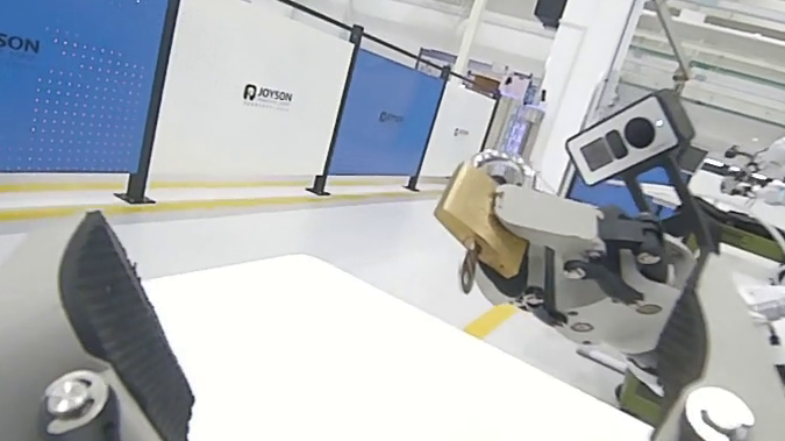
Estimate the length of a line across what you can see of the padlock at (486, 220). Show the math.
Physical span ≈ 4.7 cm
Opposite edges: (450, 184), (524, 258)
Span in pixels = sqrt((524 - 450)^2 + (258 - 184)^2) = 105 px
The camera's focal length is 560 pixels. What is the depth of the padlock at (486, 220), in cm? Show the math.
Distance from the camera = focal length * physical span / span in pixels = 560 * 4.7 / 105 = 25.1 cm
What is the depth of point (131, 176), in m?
2.551
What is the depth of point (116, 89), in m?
2.328
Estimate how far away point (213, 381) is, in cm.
48.7
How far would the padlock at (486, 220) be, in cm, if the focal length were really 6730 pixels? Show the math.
Distance from the camera = focal length * physical span / span in pixels = 6730 * 4.7 / 105 = 301.2 cm
